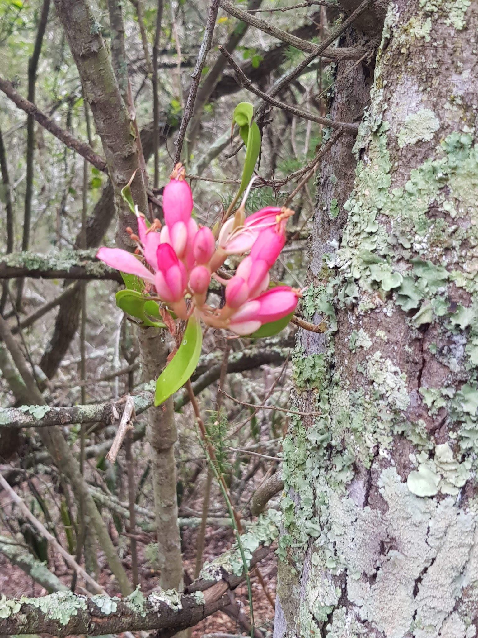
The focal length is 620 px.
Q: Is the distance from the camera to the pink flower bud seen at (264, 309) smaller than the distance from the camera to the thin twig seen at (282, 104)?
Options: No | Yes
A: Yes
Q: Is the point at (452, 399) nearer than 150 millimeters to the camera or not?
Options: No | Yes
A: No
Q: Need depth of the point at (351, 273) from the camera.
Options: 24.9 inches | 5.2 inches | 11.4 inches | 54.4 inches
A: 11.4 inches
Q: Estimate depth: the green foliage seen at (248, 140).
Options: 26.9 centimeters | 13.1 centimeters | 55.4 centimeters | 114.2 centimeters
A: 26.9 centimeters
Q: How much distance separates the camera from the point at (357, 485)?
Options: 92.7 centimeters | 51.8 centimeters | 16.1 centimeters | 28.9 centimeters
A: 28.9 centimeters
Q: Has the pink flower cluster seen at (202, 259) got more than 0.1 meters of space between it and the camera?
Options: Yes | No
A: Yes
